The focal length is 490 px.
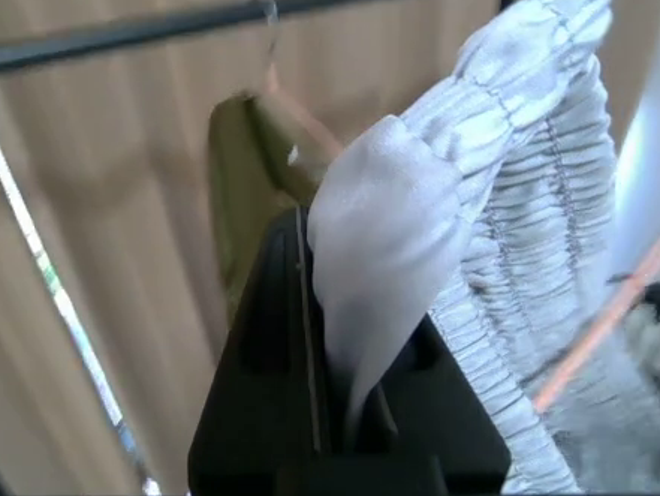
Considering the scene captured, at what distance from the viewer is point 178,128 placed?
2.159 ft

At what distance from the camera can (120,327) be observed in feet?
2.463

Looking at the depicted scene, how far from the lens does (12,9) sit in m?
0.498

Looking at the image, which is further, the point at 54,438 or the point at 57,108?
the point at 54,438

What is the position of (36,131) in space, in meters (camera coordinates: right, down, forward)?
(-0.359, -0.144, 0.559)

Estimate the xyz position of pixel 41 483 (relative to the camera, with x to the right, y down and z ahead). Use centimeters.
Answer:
(-51.5, 42.0, 81.5)

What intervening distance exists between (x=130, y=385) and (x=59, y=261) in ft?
0.913

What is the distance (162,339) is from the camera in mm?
807

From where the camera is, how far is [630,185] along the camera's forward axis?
53.09 inches

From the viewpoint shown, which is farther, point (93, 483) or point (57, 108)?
point (93, 483)

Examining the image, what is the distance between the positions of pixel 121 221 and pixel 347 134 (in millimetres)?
392

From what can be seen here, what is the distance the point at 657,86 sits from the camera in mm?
1212

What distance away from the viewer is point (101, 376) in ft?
2.528

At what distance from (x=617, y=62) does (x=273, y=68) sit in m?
0.850

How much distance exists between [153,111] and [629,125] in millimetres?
1174

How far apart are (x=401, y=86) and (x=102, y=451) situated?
0.825 metres

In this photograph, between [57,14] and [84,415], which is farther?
[84,415]

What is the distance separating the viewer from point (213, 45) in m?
0.627

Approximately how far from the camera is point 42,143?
0.570 m

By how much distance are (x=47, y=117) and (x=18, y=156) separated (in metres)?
0.061

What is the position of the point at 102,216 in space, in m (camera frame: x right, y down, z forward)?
(-0.320, -0.045, 0.655)
